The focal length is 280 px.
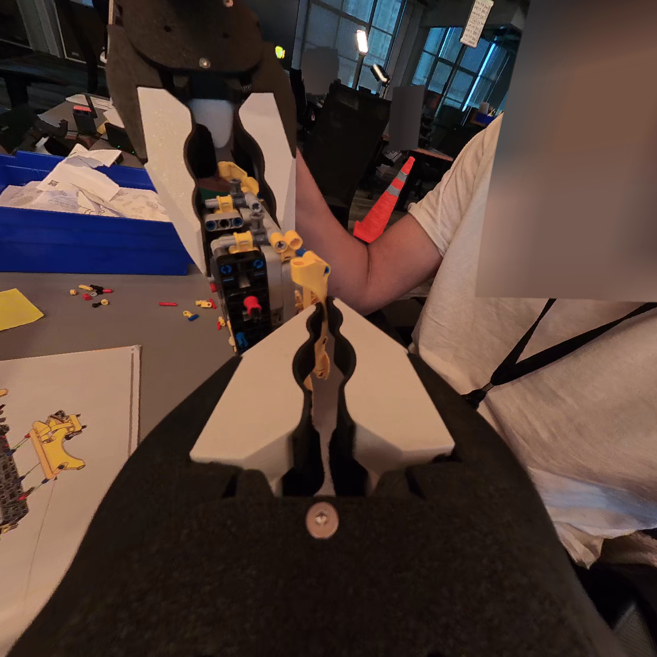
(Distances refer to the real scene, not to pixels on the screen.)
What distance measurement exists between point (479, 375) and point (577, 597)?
0.391 metres

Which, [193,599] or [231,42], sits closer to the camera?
[193,599]

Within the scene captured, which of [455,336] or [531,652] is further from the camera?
[455,336]

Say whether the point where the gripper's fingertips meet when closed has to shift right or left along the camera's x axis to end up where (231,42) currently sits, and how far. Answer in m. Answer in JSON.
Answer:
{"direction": "left", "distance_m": 0.057}

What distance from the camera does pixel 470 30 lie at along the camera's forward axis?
274.7 cm

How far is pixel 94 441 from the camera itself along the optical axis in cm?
27.0

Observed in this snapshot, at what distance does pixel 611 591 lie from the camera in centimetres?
31.9

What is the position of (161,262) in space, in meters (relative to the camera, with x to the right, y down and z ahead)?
(-0.275, -0.108, 0.454)

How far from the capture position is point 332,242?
14.32 inches

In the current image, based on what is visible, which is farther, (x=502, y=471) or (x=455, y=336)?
(x=455, y=336)

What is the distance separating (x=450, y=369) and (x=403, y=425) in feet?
1.313

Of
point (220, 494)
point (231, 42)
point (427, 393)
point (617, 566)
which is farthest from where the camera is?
point (617, 566)

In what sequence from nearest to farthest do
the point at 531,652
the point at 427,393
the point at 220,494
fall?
the point at 531,652 < the point at 220,494 < the point at 427,393

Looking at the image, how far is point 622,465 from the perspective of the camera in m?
0.264

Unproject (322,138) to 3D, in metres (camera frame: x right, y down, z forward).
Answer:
(-0.026, -0.869, 1.263)

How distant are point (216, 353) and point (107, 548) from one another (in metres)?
0.356

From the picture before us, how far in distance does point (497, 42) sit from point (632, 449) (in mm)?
7556

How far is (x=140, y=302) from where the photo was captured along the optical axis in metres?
0.418

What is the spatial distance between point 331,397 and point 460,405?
0.314 metres

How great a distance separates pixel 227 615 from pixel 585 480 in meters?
0.407

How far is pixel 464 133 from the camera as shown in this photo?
4.113 m

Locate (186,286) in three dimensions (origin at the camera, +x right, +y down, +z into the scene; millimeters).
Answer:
(-243, -72, 472)

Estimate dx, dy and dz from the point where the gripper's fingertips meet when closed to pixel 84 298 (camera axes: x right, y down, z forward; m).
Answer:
(-0.351, -0.029, 0.243)

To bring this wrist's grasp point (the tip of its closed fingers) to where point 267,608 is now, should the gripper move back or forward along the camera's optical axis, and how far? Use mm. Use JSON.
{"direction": "back", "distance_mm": 113}

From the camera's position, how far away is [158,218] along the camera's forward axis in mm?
498

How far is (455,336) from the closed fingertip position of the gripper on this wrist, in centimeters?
33.1

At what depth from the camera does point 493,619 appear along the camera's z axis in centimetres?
3.9
